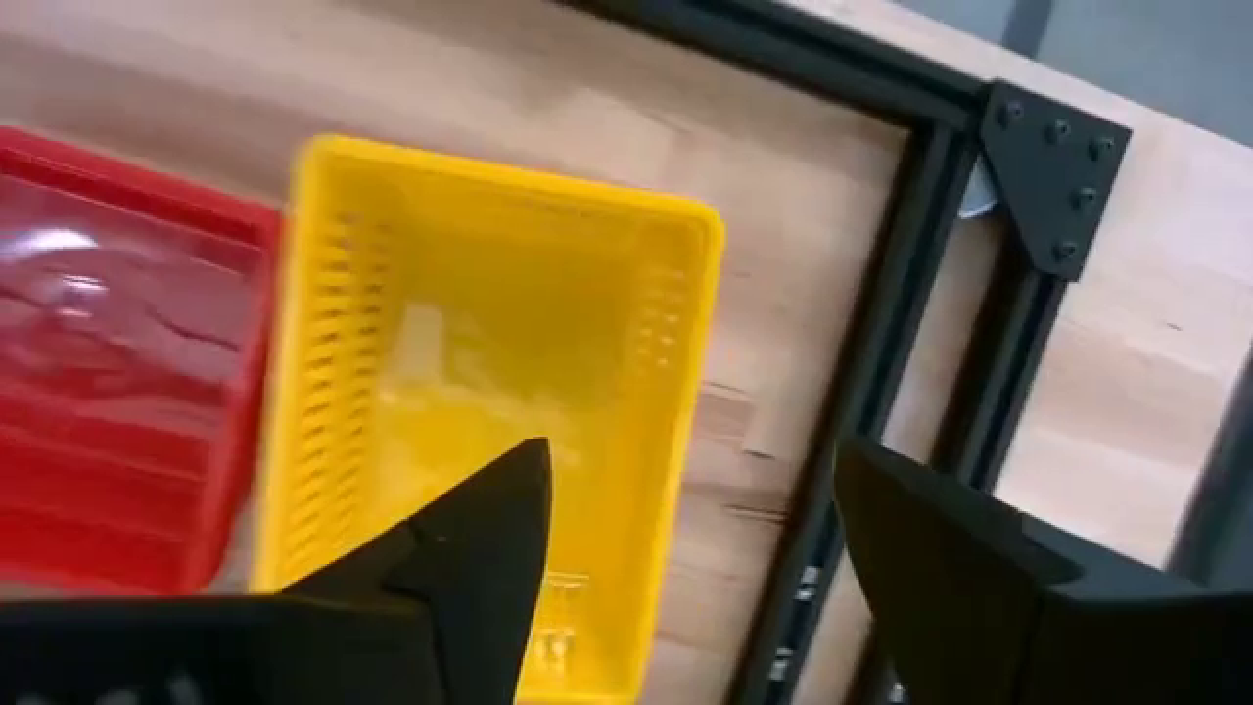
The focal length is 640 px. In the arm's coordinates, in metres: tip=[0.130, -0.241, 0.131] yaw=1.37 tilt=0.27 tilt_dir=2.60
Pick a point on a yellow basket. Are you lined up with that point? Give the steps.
Yellow basket: pixel (490, 333)
Where the gripper would land: (631, 365)
Gap right in the image ~ -0.053 m
Gap up in the image ~ 0.013 m
Image right, in the arm's axes = (cos(yaw), sin(yaw)) = (cos(1.37), sin(1.37)) = (0.199, 0.980)
Image up, in the arm's axes = (-sin(yaw), cos(yaw)) = (-0.980, 0.199)
Move = gap right * image right + gap up * image up = -0.053 * (0.199, 0.980) + 0.013 * (-0.980, 0.199) = (-0.023, -0.049) m
Goal = tip + move = (0.130, -0.241) + (-0.023, -0.049) = (0.107, -0.290) m
Distance to move = sqrt((-0.023)**2 + (-0.049)**2) = 0.054 m
Lined up (within 0.02 m)? 0.054 >= 0.02, so no
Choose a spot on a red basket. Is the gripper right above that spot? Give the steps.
Red basket: pixel (118, 353)
Where the gripper would land: (631, 365)
Gap right in the image ~ -0.188 m
Gap up in the image ~ 0.006 m
Image right, in the arm's axes = (cos(yaw), sin(yaw)) = (cos(1.37), sin(1.37)) = (0.199, 0.980)
Image up, in the arm's axes = (-sin(yaw), cos(yaw)) = (-0.980, 0.199)
Move = gap right * image right + gap up * image up = -0.188 * (0.199, 0.980) + 0.006 * (-0.980, 0.199) = (-0.043, -0.183) m
Goal = tip + move = (0.130, -0.241) + (-0.043, -0.183) = (0.087, -0.424) m
Distance to move = sqrt((-0.043)**2 + (-0.183)**2) = 0.188 m
Lined up (within 0.02 m)? 0.188 >= 0.02, so no
